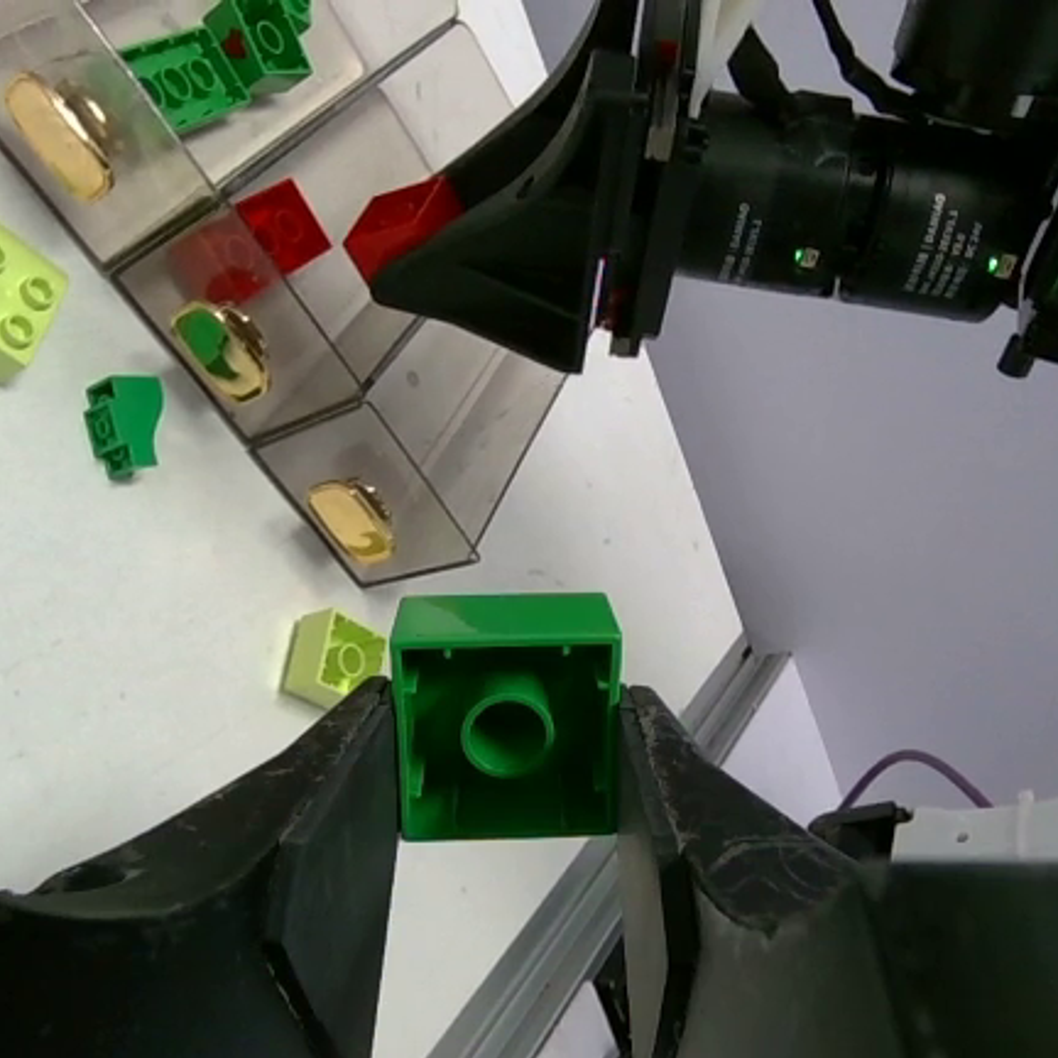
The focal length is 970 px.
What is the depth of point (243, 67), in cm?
39.3
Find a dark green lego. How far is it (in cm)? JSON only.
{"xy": [505, 679], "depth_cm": 14.4}
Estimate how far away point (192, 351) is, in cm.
33.4
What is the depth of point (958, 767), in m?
0.780
